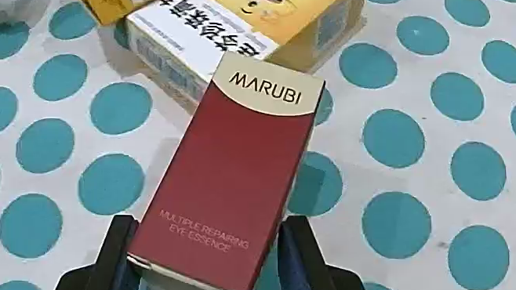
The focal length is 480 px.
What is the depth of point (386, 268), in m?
0.143
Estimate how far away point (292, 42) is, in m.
0.164
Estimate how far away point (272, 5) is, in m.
0.169
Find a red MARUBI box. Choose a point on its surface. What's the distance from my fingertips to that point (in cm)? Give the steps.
Where the fingertips would meet: at (213, 239), depth ≈ 12.9 cm
Red MARUBI box: at (233, 177), depth ≈ 10.9 cm
Forward = object depth - fingertip depth = 10.9 - 12.9 = -2.0 cm
Right of the fingertips ≈ 0.4 cm
Down from the fingertips ≈ -2.0 cm
Straight-line distance = sqrt(forward^2 + right^2 + down^2) = sqrt((-2.0)^2 + 0.4^2 + (-2.0)^2) = 2.9 cm
